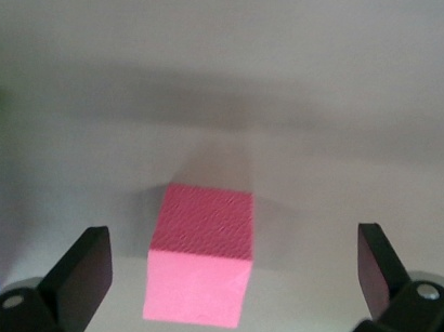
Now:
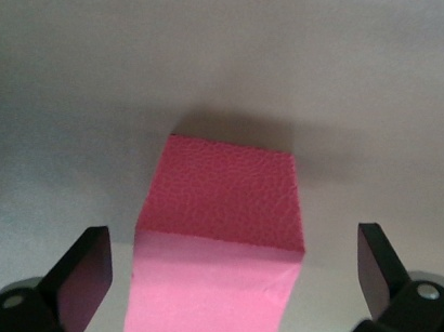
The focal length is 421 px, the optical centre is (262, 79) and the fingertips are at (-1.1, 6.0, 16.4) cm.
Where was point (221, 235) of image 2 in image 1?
[202, 252]
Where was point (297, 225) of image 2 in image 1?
[250, 243]
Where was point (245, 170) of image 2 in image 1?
[219, 207]
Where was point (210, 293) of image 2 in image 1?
[196, 288]
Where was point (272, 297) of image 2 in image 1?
[235, 290]
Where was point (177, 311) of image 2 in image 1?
[176, 301]
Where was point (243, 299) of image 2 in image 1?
[217, 291]
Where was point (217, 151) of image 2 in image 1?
[201, 194]
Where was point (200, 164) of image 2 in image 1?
[190, 204]
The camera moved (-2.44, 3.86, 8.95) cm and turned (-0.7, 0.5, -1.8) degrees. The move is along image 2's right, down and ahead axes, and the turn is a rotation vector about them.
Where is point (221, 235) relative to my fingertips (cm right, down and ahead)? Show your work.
Same point in image 1: (202, 252)
Lens distortion: small
With the camera's turn undone = (202, 252) rotated by (0.7, -0.5, 1.8) degrees = (193, 244)
Shift in x = 193 - 221 = -28 px
Pixels from centre = 193 - 262 = -69 px
Depth = (focal length * move right - pixels from centre * move ahead) / shift = (421 * (-2.44) - (-69) * 8.95) / (-28) = (-1027.24 - (-617.55)) / (-28) = -409.69 / (-28) = 14.6 cm
Right of the camera = (x - centre x) * depth / focal length = (221 - 262) * 14.6 / 421 = -1.4 cm
Down from the camera = (y - centre y) * depth / focal length = (235 - 79) * 14.6 / 421 = 5.4 cm
From the fingertips = (right, down, depth) - fingertips = (-1.4, 5.4, 14.6) - (-1.1, 6.0, 16.4) = (-0.3, -0.6, -1.8) cm
Would closing now pinch that exact spot? yes
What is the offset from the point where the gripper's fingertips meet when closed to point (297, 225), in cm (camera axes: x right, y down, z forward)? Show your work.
Same point in image 1: (250, 243)
Lens distortion: small
With the camera's turn undone = (250, 243) rotated by (0.7, -0.5, 1.8) degrees = (241, 237)
Shift in x = 241 - 297 = -56 px
Pixels from centre = 241 - 262 = -21 px
Depth = (focal length * move right - pixels from centre * move ahead) / shift = (421 * (-2.44) - (-21) * 8.95) / (-56) = (-1027.24 - (-187.95)) / (-56) = -839.29 / (-56) = 15.0 cm
Right of the camera = (x - centre x) * depth / focal length = (297 - 262) * 15.0 / 421 = 1.2 cm
Down from the camera = (y - centre y) * depth / focal length = (225 - 79) * 15.0 / 421 = 5.2 cm
From the fingertips = (right, down, depth) - fingertips = (1.2, 5.2, 15.0) - (-1.1, 6.0, 16.4) = (2.3, -0.8, -1.4) cm
Would closing now pinch that exact spot? maybe
